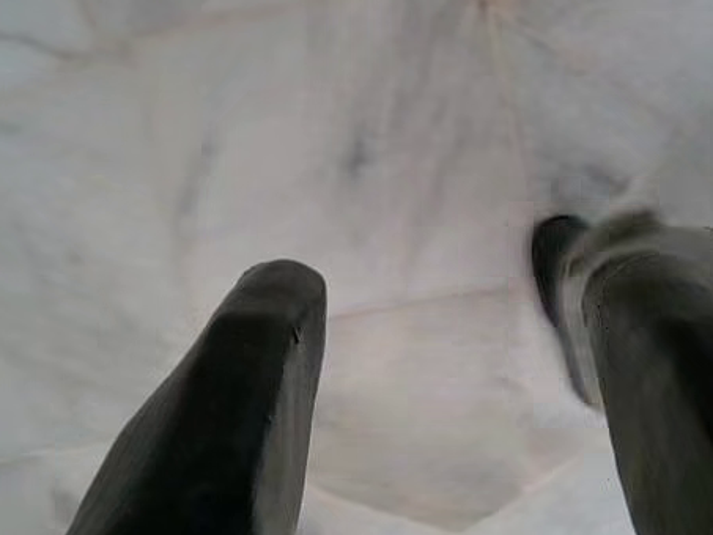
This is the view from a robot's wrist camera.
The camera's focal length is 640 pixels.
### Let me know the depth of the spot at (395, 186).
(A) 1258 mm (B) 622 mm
B

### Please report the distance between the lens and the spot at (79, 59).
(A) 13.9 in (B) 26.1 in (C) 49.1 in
B

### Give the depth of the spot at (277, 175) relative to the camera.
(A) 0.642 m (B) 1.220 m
A

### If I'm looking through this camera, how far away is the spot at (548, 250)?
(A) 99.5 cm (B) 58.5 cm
B

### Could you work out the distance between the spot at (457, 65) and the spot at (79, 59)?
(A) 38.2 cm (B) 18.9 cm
A

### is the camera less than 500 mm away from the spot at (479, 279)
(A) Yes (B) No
B

